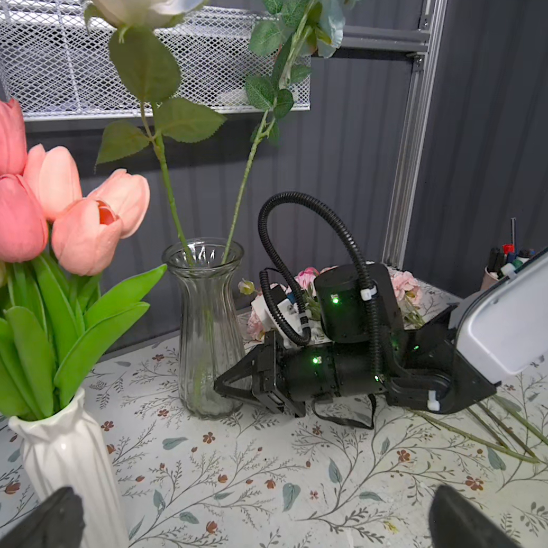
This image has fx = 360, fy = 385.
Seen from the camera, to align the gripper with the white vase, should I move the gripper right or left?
left
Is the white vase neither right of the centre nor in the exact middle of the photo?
yes
